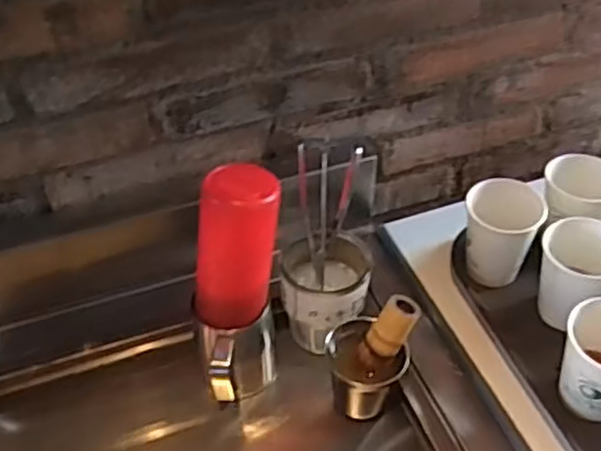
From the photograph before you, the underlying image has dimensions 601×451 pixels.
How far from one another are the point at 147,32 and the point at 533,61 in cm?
44.5

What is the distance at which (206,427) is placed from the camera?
0.671 meters

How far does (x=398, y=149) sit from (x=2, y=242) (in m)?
0.445

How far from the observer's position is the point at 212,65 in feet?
2.176

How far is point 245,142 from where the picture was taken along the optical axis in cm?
73.2

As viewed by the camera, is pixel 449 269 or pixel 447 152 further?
pixel 447 152

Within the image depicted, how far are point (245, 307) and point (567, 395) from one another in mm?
293

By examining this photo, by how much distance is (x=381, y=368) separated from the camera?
2.078 feet

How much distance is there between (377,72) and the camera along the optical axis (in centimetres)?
74.0

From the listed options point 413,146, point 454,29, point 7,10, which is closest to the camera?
point 7,10

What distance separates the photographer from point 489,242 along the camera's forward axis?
2.244ft

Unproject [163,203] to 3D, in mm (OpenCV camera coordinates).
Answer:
(-148, -23, 750)

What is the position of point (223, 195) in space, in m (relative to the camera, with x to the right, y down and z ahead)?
(-0.063, -0.024, 0.565)

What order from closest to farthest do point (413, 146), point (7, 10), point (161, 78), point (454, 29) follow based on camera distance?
point (7, 10)
point (161, 78)
point (454, 29)
point (413, 146)

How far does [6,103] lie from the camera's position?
0.618 meters

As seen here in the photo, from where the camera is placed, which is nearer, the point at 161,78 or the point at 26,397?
the point at 161,78

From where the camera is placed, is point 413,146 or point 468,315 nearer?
point 468,315

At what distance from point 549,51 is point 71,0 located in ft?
1.728

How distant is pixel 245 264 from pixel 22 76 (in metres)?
0.258

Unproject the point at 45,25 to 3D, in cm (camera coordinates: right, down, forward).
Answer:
(-21.2, -16.6, 57.7)

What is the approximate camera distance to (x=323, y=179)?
660 mm

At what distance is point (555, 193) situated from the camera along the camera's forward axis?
0.711 m

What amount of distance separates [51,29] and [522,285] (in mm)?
505
